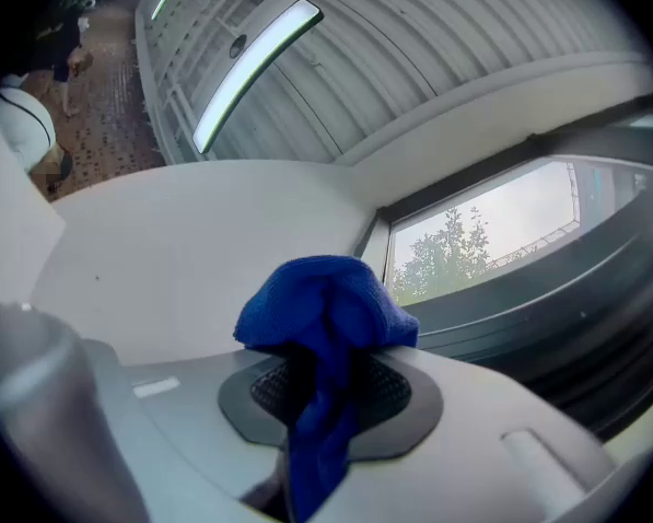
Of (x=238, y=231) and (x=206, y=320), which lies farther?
(x=238, y=231)

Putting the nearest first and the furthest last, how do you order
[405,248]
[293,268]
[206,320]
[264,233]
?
[293,268] → [206,320] → [264,233] → [405,248]

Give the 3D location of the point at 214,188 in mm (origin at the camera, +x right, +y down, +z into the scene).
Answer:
(-147, -94, 183)

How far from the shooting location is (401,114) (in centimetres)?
75.7

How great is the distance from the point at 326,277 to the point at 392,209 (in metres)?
0.865

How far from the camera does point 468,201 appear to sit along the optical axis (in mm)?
560

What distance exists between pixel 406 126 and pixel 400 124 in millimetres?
33

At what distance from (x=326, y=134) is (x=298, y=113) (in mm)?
297

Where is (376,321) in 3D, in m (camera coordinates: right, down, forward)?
(0.025, 0.030, 0.076)

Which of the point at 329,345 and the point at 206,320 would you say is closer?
the point at 329,345

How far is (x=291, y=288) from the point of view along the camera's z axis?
0.079 metres

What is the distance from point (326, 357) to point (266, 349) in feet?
0.113

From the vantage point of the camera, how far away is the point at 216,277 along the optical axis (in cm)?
15.1

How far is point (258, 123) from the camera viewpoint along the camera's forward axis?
1.090m

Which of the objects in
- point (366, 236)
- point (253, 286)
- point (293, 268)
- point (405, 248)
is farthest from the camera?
point (405, 248)

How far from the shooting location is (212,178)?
18.4 cm

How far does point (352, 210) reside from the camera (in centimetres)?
53.2

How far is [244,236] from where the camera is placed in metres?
0.195

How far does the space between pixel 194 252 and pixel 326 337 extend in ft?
0.503

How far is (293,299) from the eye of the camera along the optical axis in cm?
7.9

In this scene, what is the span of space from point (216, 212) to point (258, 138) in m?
1.467

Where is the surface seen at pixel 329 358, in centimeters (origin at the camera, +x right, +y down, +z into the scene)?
(0.2, 5.7, 8.9)
